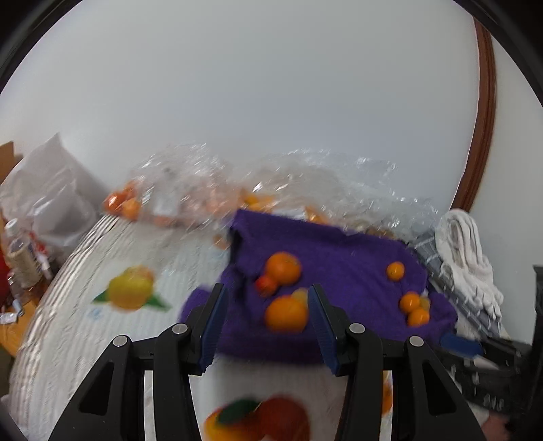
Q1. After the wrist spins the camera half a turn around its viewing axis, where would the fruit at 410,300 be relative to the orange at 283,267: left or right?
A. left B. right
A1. A

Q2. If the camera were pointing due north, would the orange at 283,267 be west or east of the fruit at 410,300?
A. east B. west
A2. B

